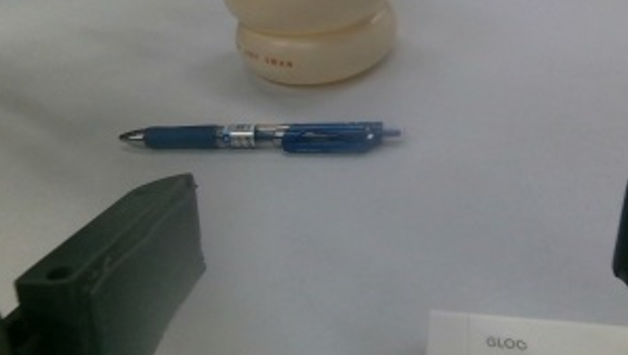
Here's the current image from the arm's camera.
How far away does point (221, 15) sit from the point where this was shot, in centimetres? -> 38.1cm
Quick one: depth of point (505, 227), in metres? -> 0.173m
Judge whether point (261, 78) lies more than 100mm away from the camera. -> yes
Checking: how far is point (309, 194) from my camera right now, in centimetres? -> 20.6cm
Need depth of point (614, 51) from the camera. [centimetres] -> 25.3cm
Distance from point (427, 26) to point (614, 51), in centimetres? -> 12.1cm
